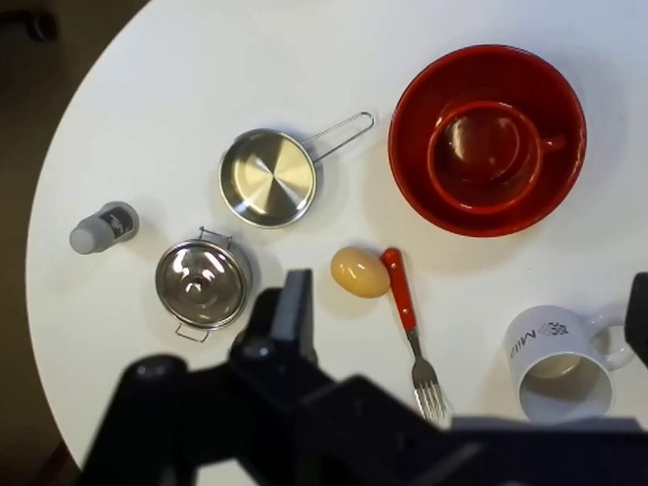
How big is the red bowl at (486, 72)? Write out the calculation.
Actual size ≈ 16.1 cm
Edge pixels: (388, 140), (585, 140)
Size in the image = 585 - 388 = 197 px
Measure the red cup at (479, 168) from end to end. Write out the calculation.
Actual size ≈ 10.0 cm
Edge pixels: (456, 207), (516, 110)
Size in the image = sqrt((516 - 456)^2 + (207 - 110)^2) = 114 px
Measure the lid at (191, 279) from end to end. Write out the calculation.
Actual size ≈ 9.5 cm
Edge pixels: (158, 264), (244, 303)
Size in the image = sqrt((244 - 158)^2 + (303 - 264)^2) = 94 px
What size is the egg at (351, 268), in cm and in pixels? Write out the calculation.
Actual size ≈ 6.2 cm
Edge pixels: (331, 258), (389, 287)
Size in the image = sqrt((389 - 331)^2 + (287 - 258)^2) = 65 px
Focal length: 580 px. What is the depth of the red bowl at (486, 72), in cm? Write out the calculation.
Depth = focal length * actual size / size in the image = 580 * 16.1 / 197 = 47.4 cm
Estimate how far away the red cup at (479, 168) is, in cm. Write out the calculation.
Depth = focal length * actual size / size in the image = 580 * 10.0 / 114 = 50.9 cm
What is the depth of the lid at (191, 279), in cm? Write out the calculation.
Depth = focal length * actual size / size in the image = 580 * 9.5 / 94 = 58.6 cm
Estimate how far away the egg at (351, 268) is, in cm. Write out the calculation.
Depth = focal length * actual size / size in the image = 580 * 6.2 / 65 = 55.3 cm
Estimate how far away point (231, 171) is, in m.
0.571
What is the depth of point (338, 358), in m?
0.626
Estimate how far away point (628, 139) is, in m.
0.522
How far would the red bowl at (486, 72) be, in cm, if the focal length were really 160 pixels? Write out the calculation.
Depth = focal length * actual size / size in the image = 160 * 16.1 / 197 = 13.1 cm
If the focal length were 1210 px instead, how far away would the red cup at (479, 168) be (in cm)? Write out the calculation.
Depth = focal length * actual size / size in the image = 1210 * 10.0 / 114 = 106.1 cm
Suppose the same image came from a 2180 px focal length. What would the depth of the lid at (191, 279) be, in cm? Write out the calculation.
Depth = focal length * actual size / size in the image = 2180 * 9.5 / 94 = 220.3 cm
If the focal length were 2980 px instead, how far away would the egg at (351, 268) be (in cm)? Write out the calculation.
Depth = focal length * actual size / size in the image = 2980 * 6.2 / 65 = 284.2 cm
